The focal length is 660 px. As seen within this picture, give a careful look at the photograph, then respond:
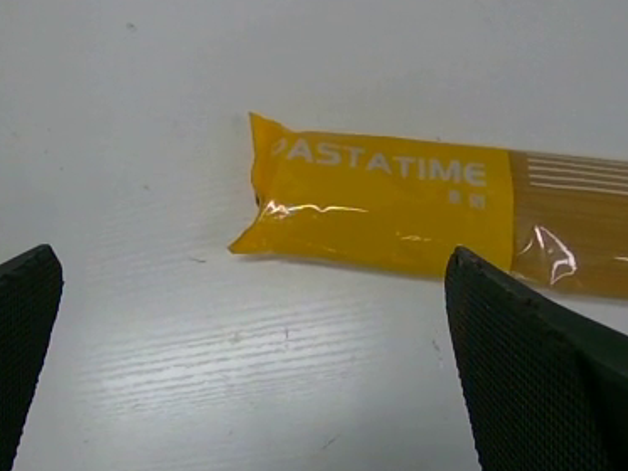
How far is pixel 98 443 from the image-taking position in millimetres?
371

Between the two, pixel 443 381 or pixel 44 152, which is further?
pixel 44 152

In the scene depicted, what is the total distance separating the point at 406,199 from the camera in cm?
37.0

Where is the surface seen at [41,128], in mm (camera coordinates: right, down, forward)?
(-176, -69, 413)

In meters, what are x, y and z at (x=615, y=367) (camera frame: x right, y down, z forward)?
(0.037, 0.016, 0.085)

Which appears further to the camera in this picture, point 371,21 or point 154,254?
point 371,21

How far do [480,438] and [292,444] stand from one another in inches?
10.04

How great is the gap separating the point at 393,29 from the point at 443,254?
15.8 centimetres

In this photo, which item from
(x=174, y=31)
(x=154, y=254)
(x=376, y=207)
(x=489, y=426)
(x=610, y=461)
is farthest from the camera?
(x=174, y=31)

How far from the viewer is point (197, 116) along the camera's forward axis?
0.415 metres

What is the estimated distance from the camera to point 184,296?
15.32 inches

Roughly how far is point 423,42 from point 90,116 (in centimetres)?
22.1

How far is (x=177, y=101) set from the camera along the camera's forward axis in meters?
0.417

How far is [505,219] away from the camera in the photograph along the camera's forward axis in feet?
1.217

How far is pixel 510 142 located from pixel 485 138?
0.015 meters

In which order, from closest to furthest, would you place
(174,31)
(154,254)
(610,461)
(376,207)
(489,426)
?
(610,461), (489,426), (376,207), (154,254), (174,31)

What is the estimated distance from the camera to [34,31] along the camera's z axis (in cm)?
42.9

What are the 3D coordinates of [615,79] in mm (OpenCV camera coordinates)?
(189, -98, 419)

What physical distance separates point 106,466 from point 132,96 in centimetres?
22.3

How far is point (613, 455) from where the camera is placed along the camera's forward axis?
0.080 m

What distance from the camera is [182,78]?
1.381ft

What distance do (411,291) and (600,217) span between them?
11.2 cm

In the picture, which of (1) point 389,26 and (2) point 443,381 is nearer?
(2) point 443,381
